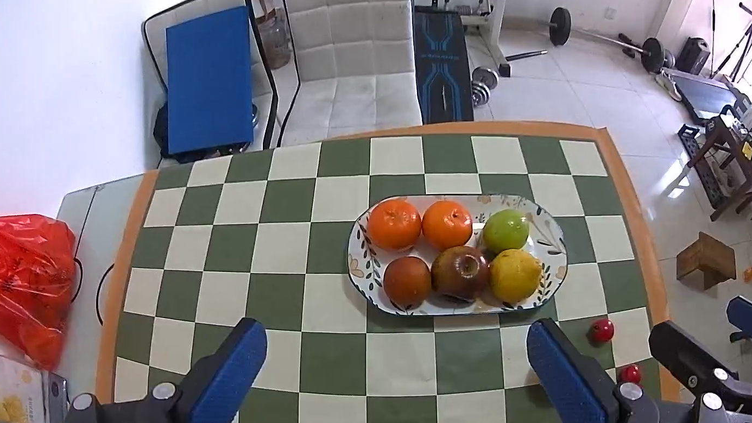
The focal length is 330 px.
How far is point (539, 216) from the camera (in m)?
0.42
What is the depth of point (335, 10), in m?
0.86
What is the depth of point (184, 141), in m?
0.87
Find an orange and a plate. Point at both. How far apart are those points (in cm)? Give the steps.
Orange: at (445, 220), depth ≈ 38.4 cm
Plate: at (366, 261), depth ≈ 40.9 cm
Gap across the image ≈ 10.6 cm
Depth gap = 40.9 - 38.4 = 2.5 cm
Total distance = sqrt(gap across the image^2 + depth gap^2) = sqrt(10.6^2 + 2.5^2) = 10.9 cm
